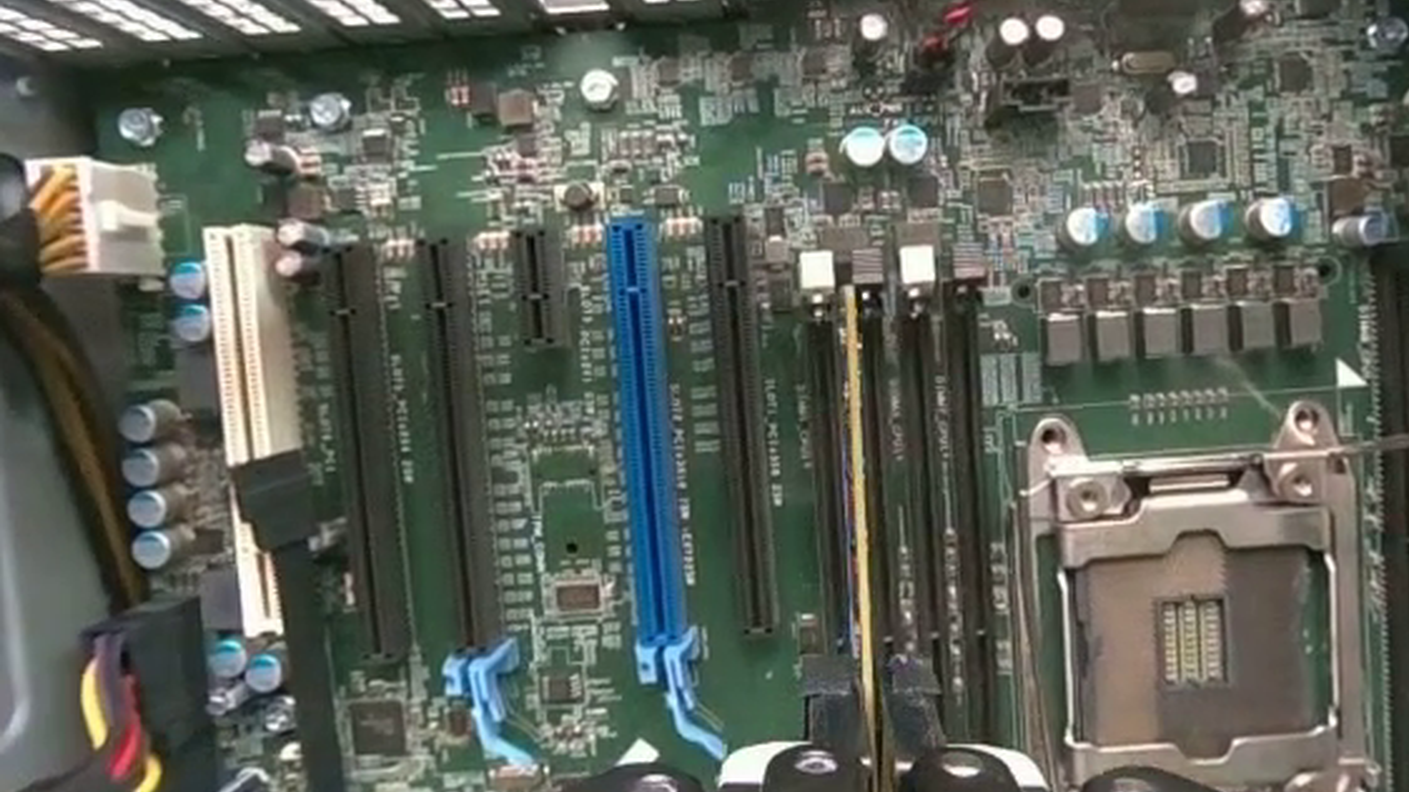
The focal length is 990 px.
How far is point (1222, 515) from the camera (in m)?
0.210
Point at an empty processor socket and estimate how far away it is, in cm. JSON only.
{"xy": [1199, 620], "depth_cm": 21.6}
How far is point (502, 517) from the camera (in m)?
0.217
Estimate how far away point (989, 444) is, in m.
0.216
